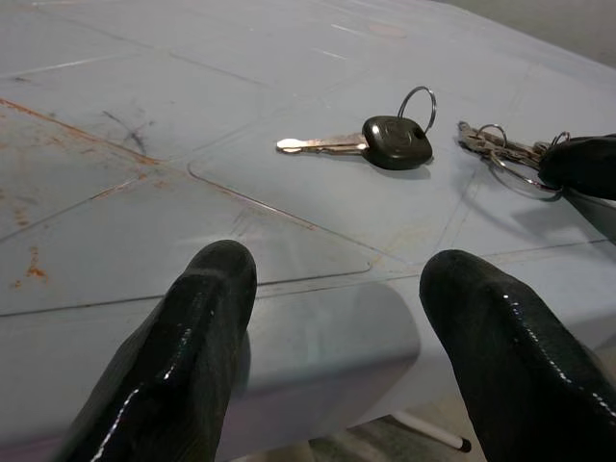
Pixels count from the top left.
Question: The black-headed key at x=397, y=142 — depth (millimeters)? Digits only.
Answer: 188

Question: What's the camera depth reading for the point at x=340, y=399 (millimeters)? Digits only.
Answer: 111

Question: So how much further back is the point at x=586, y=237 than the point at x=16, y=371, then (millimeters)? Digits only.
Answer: 97

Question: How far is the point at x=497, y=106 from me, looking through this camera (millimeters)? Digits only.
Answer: 292

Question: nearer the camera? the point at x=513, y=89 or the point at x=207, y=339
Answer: point at x=207, y=339

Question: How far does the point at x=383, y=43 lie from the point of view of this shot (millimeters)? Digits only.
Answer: 384

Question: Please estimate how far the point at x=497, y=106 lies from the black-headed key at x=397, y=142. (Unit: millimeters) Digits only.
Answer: 151

